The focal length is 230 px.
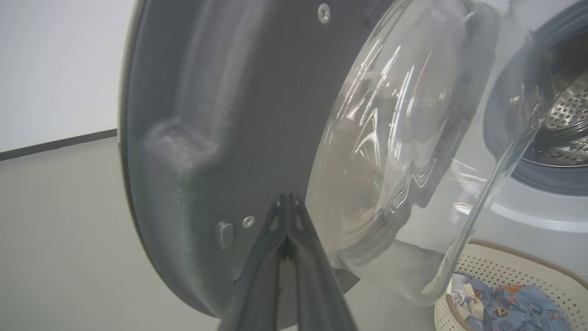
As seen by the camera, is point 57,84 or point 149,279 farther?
point 57,84

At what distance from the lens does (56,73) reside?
1013mm

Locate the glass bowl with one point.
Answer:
[414,152]

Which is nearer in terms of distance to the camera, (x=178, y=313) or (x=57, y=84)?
(x=178, y=313)

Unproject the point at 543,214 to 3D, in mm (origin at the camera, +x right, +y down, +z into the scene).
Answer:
(499, 109, 424)

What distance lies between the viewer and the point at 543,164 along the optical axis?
0.390m

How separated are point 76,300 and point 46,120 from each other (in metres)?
1.090

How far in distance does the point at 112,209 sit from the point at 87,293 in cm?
32.2

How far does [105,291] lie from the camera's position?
566 millimetres

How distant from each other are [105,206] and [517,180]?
121.0cm

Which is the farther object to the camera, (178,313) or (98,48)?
(98,48)

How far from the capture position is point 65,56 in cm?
99.2

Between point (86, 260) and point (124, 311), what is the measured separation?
9.49 inches

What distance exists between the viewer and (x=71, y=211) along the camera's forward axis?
2.662ft

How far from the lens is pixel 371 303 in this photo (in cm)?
53.0

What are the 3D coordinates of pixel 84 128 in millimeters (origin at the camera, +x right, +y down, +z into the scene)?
(-1140, -170, 1204)

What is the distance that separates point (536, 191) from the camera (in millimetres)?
410

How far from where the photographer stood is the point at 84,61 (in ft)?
3.384
